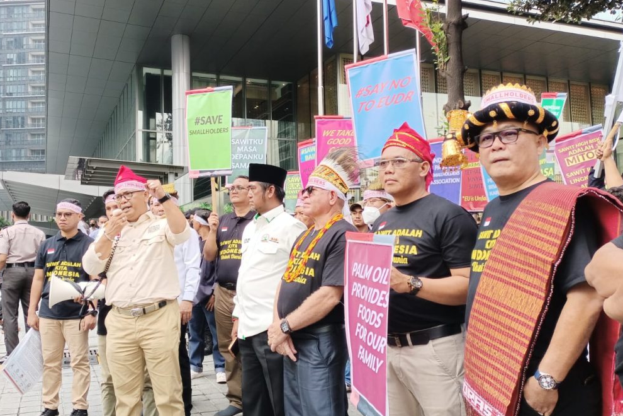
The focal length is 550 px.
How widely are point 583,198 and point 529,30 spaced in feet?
67.1

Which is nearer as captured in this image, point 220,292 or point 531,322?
point 531,322

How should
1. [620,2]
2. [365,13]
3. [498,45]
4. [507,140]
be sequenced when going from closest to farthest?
[507,140], [620,2], [365,13], [498,45]

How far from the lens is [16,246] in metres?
7.93

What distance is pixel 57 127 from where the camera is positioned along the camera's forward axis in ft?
116

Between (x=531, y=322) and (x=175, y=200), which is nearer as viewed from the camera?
(x=531, y=322)

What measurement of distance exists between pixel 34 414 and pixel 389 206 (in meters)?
4.42

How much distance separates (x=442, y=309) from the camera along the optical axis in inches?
115

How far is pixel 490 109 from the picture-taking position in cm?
249

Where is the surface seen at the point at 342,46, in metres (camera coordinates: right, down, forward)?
(1.18, -6.12, 21.08)

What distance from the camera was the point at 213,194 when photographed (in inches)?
241

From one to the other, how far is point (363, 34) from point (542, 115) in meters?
8.88

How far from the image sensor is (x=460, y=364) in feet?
9.29

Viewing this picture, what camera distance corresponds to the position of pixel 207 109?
677 centimetres

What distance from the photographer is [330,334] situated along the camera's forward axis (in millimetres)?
3443

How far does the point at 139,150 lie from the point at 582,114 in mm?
20270

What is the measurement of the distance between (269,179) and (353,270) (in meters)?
2.05

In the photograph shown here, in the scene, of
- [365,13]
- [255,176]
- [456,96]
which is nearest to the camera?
[255,176]

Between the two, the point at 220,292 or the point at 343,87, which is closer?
the point at 220,292

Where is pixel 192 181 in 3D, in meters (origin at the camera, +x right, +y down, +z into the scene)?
(-4.29, -0.97, 20.02)

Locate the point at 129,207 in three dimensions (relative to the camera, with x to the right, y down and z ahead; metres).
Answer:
(-1.54, 0.00, 4.69)

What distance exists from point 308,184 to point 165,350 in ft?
6.15

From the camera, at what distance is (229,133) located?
6634 mm
